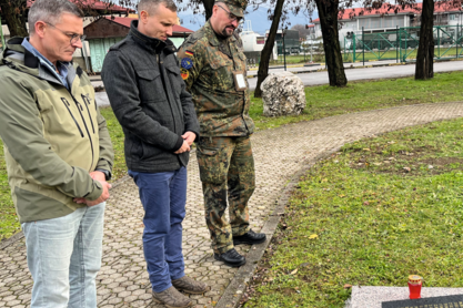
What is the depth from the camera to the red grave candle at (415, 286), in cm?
338.5
